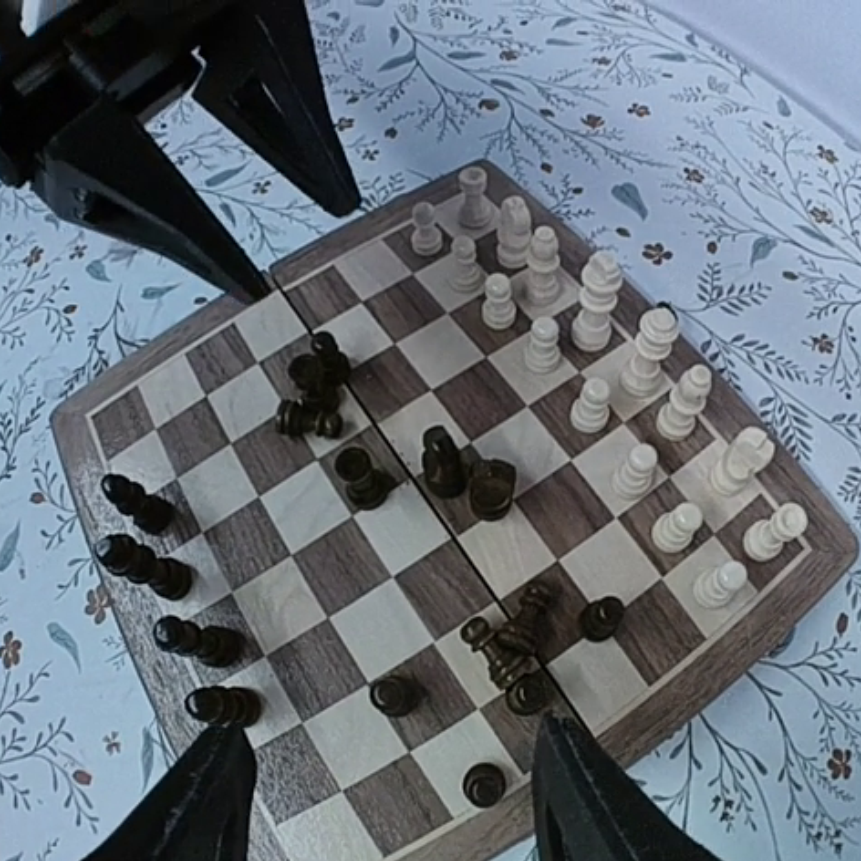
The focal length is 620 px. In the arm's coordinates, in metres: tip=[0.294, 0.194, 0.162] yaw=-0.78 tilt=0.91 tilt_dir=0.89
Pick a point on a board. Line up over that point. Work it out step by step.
Board: at (343, 597)
Spot straight below the gripper: (438, 733)
Error right in the picture ~ -0.036 m
Error up in the picture ~ 0.055 m
Picture right, in the arm's axes = (cos(yaw), sin(yaw)) = (cos(-0.78), sin(-0.78)) = (0.711, -0.703)
Picture up, in the arm's axes = (-sin(yaw), cos(yaw)) = (0.703, 0.711)
Move = error right * picture right + error up * picture up = -0.036 * (0.711, -0.703) + 0.055 * (0.703, 0.711) = (0.013, 0.064) m
New position = tip + move = (0.294, 0.194) + (0.013, 0.064) = (0.307, 0.258) m
Distance to move = sqrt(0.013**2 + 0.064**2) = 0.065 m
Lined up to begin with (within 0.02 m)? 0.065 >= 0.02, so no
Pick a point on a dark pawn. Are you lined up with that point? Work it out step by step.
Dark pawn: at (444, 469)
Spot straight below the gripper: (438, 733)
Error right in the picture ~ 0.008 m
Error up in the picture ~ 0.093 m
Picture right, in the arm's axes = (cos(yaw), sin(yaw)) = (cos(-0.78), sin(-0.78)) = (0.711, -0.703)
Picture up, in the arm's axes = (-sin(yaw), cos(yaw)) = (0.703, 0.711)
Move = error right * picture right + error up * picture up = 0.008 * (0.711, -0.703) + 0.093 * (0.703, 0.711) = (0.071, 0.060) m
New position = tip + move = (0.294, 0.194) + (0.071, 0.060) = (0.365, 0.254) m
Distance to move = sqrt(0.071**2 + 0.060**2) = 0.093 m
Lined up (within 0.02 m)? 0.093 >= 0.02, so no
